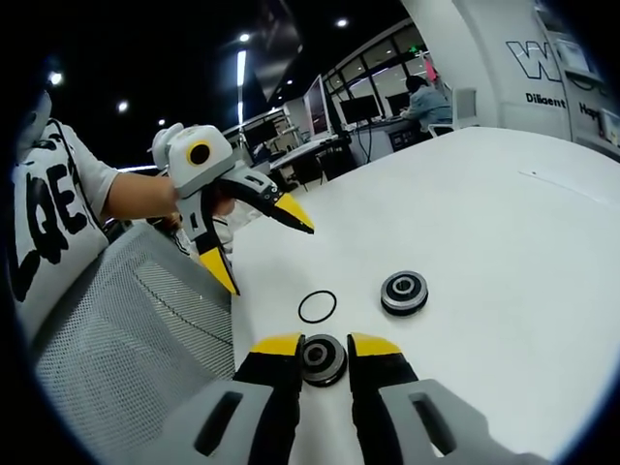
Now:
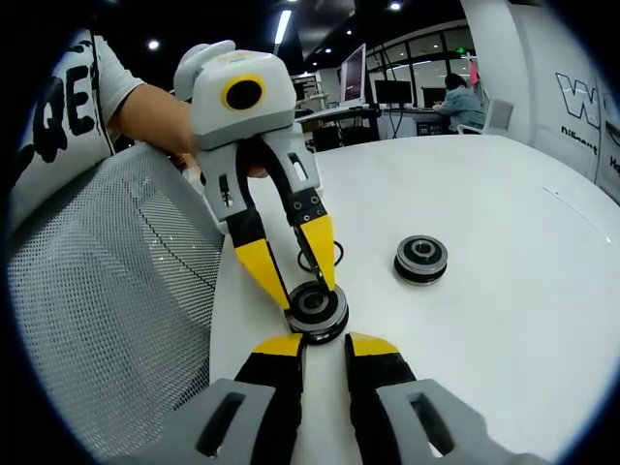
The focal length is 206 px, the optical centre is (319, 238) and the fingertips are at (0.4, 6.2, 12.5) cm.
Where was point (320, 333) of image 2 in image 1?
[323, 377]
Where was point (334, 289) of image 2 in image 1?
[330, 340]
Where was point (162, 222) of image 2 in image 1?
[172, 296]
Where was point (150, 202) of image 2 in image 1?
[157, 281]
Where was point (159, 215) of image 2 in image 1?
[168, 291]
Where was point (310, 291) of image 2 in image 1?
[312, 345]
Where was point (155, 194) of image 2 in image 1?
[159, 271]
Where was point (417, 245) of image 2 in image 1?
[397, 284]
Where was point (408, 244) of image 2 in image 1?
[389, 284]
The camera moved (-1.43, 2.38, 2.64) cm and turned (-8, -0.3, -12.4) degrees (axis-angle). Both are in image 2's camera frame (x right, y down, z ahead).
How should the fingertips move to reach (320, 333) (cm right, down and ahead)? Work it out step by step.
In image 1: (323, 377)
Lens distortion: too large to triangulate
Estimated depth: about 11.6 cm
Right of the camera: about 0.1 cm
Down from the camera: about 5.8 cm
From the fingertips = (right, down, depth) - fingertips = (0.1, 5.8, 11.6) - (0.4, 6.2, 12.5) = (-0.3, -0.4, -0.9) cm
Between the fingers? yes
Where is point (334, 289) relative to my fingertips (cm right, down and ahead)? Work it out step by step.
In image 1: (330, 340)
Lens distortion: small
Without the rotation = (330, 340) rotated by (8, 0.3, 12.4) degrees = (312, 307)
Disparity in x = 312 - 334 = -22 px
Pixels from centre = 312 - 319 = -7 px
Depth = (focal length * move right - pixels from centre * move ahead) / disparity = (206 * (-1.43) - (-7) * 2.64) / (-22) = (-294.58 - (-18.48)) / (-22) = -276.1 / (-22) = 12.6 cm
Right of the camera = (x - centre x) * depth / focal length = (334 - 319) * 12.6 / 206 = 0.9 cm
Down from the camera = (y - centre y) * depth / focal length = (289 - 238) * 12.6 / 206 = 3.1 cm
From the fingertips = (right, down, depth) - fingertips = (0.9, 3.1, 12.6) - (0.4, 6.2, 12.5) = (0.5, -3.1, 0.1) cm
Between the fingers? no
